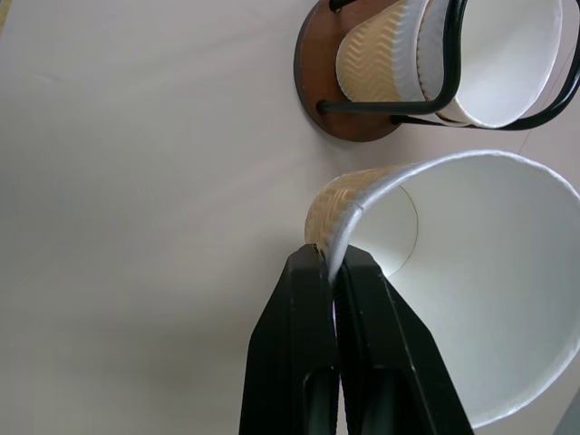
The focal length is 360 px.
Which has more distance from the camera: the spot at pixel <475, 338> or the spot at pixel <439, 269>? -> spot at pixel <439, 269>
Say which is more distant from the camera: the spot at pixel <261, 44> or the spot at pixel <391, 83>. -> spot at pixel <261, 44>
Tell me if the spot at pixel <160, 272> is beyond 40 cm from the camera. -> no
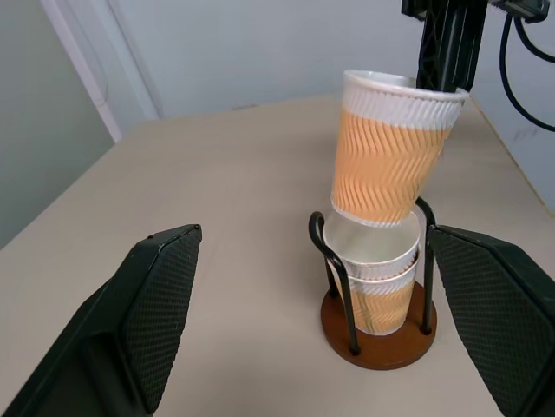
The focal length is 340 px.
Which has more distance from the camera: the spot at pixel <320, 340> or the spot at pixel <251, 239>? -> spot at pixel <251, 239>
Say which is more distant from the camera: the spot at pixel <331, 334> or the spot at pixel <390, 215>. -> spot at pixel <331, 334>
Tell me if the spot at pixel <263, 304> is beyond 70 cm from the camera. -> no
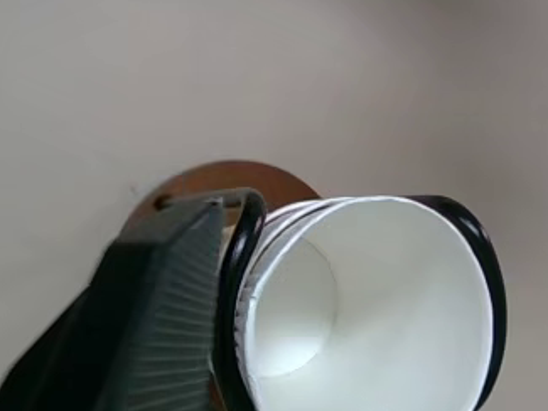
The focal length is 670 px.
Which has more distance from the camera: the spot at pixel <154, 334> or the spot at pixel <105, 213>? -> spot at pixel <105, 213>
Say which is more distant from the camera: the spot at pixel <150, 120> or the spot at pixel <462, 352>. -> spot at pixel <150, 120>
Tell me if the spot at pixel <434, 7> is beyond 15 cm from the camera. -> yes
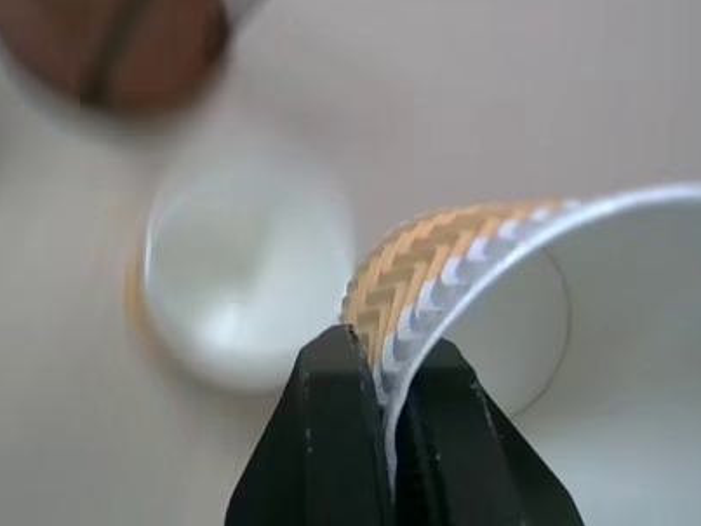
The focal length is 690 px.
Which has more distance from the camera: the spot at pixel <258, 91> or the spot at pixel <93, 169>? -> spot at pixel <258, 91>
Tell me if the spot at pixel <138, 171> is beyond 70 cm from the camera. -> no
